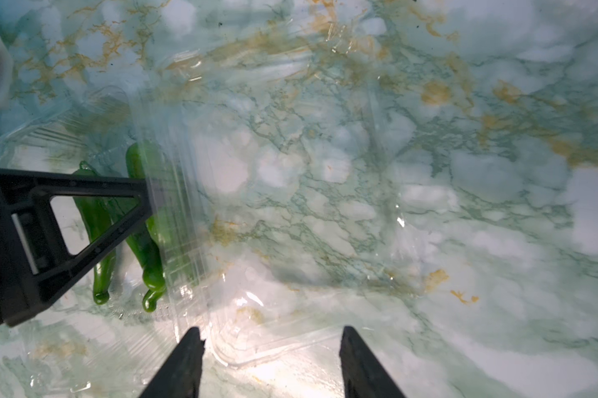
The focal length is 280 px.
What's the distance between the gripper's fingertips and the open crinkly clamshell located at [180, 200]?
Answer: ~5.4 inches
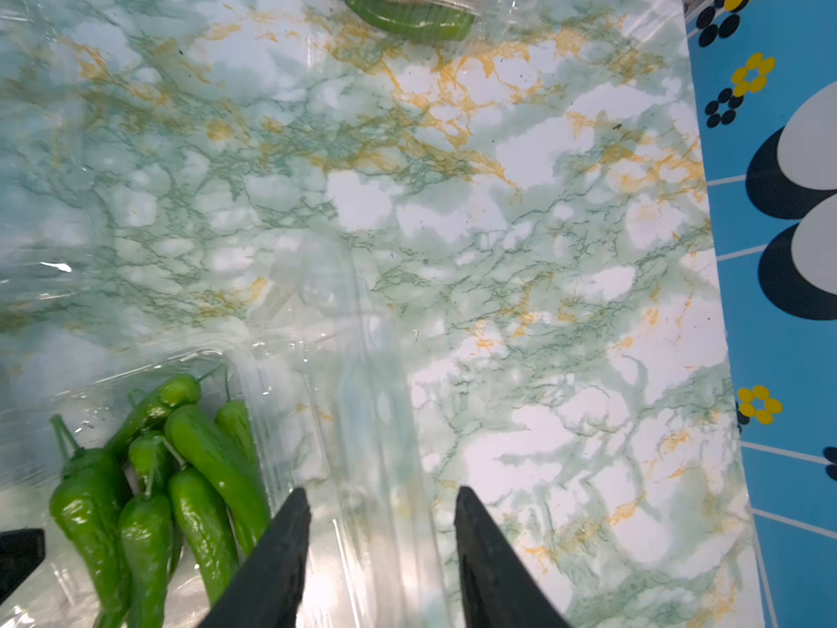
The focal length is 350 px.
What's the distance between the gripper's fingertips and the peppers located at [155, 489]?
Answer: ~5.8 inches
